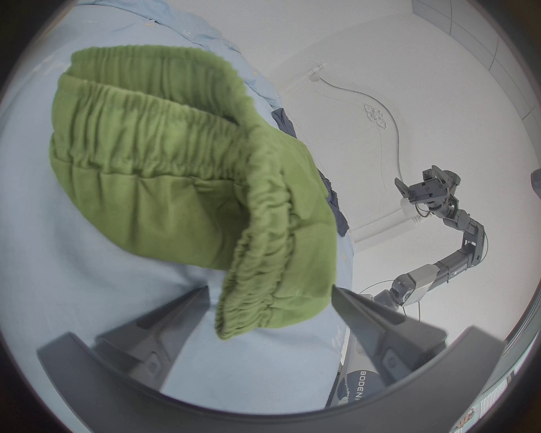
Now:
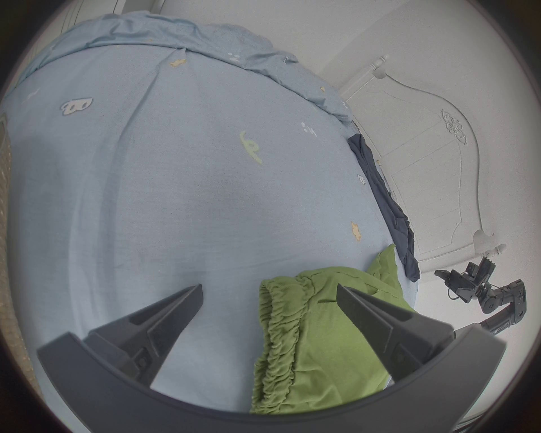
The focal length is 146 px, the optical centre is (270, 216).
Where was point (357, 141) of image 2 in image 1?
[279, 113]
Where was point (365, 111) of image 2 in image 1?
[298, 107]
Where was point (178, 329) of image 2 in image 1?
on the gripper
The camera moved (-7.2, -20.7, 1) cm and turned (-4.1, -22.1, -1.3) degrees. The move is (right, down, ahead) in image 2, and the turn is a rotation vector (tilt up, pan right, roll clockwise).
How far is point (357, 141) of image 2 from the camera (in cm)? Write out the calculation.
Same point in image 1: (279, 113)
Lens distortion: too large to triangulate
Estimated depth ≈ 45.9 cm
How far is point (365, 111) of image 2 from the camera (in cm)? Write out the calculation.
Same point in image 1: (298, 107)
Lens distortion: too large to triangulate
Estimated depth ≈ 77.2 cm
